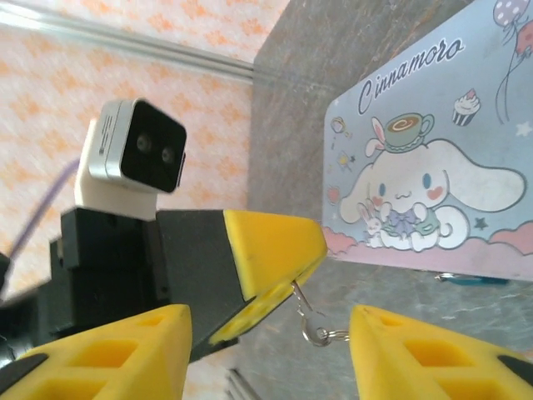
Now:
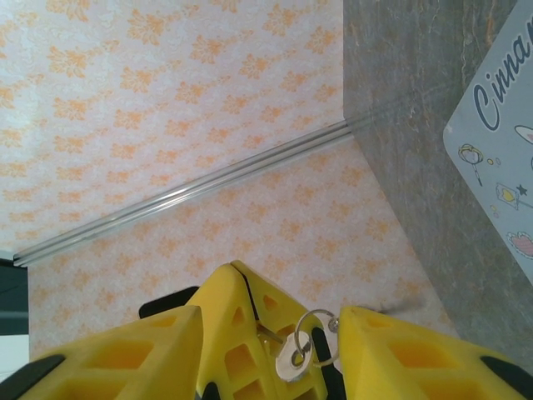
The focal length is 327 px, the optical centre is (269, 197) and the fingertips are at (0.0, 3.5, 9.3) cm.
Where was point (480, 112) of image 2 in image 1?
[360, 99]
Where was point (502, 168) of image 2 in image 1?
[350, 141]
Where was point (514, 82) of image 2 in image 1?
[388, 89]
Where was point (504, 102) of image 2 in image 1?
[376, 99]
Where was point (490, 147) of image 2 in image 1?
[352, 125]
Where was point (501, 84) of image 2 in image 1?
[381, 86]
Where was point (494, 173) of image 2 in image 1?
[344, 143]
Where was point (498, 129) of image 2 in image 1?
[363, 115]
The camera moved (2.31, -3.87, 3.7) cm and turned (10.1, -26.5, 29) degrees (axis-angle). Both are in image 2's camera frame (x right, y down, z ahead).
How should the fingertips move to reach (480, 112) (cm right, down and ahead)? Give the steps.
Match in image 1: (360, 99)
Lens distortion: small
Without the rotation = (360, 99) rotated by (-10.1, 26.5, -29) degrees = (481, 64)
Disparity in y = 64 − 112 = -48 px
Pixels from centre = 64 − 197 = -133 px
Depth = (focal length × move down − pixels from centre × move ahead) / disparity = (327 × (-3.87) − (-133) × 3.7) / (-48) = (-1265.49 − (-492.1)) / (-48) = -773.39 / (-48) = 16.1 cm
Right of the camera = (x − centre x) × depth / focal length = (480 − 269) × 16.1 / 327 = 10.4 cm
Down from the camera = (y − centre y) × depth / focal length = (112 − 197) × 16.1 / 327 = -4.2 cm
From the fingertips = (right, down, depth) − fingertips = (10.4, -4.2, 16.1) − (0.0, 3.5, 9.3) = (10.4, -7.7, 6.8) cm
Between the fingers? no
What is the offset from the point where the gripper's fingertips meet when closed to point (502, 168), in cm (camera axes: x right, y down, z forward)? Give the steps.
Match in image 1: (350, 141)
Lens distortion: small
Without the rotation = (350, 141) rotated by (-10.1, 26.5, -29) degrees = (499, 110)
Disparity in y = 110 − 168 = -58 px
Pixels from centre = 110 − 197 = -87 px
Depth = (focal length × move down − pixels from centre × move ahead) / disparity = (327 × (-3.87) − (-87) × 3.7) / (-58) = (-1265.49 − (-321.9)) / (-58) = -943.59 / (-58) = 16.3 cm
Right of the camera ≈ 11.8 cm
Down from the camera ≈ -1.4 cm
From the fingertips = (right, down, depth) − fingertips = (11.8, -1.4, 16.3) − (0.0, 3.5, 9.3) = (11.8, -4.9, 7.0) cm
Between the fingers? no
